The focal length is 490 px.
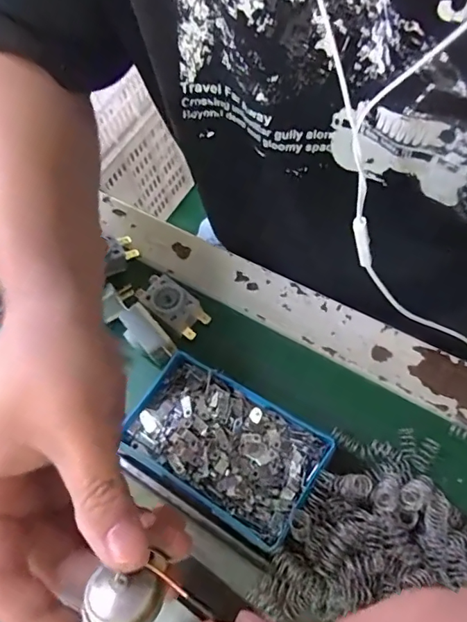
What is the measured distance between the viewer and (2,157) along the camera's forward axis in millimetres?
283

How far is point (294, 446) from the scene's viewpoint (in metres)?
0.286

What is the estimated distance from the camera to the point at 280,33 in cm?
22.7

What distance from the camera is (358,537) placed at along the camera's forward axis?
9.47 inches

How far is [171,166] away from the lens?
1.212 meters

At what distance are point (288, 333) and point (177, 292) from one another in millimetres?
82

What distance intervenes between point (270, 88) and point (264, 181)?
0.244 ft

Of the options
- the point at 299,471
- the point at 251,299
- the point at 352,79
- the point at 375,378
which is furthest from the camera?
the point at 251,299

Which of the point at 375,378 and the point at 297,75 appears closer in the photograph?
the point at 297,75

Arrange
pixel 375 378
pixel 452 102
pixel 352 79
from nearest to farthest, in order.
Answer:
pixel 452 102 → pixel 352 79 → pixel 375 378

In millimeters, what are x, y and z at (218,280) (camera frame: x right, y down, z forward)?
(-11, -23, 364)

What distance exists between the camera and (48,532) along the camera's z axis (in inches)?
7.29

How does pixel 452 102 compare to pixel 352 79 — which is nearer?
pixel 452 102

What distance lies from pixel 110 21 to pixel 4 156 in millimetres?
98

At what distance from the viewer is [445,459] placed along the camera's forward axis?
0.945ft

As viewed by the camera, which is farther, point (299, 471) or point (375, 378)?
point (375, 378)

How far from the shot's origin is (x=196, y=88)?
273 millimetres

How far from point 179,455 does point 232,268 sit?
14.4cm

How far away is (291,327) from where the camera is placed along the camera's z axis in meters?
0.337

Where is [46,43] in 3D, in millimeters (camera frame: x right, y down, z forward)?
(-113, -162, 297)

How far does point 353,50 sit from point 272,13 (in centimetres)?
4.0

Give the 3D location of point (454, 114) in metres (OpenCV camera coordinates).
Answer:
(0.095, -0.084, 0.210)

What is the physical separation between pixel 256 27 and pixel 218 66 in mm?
39
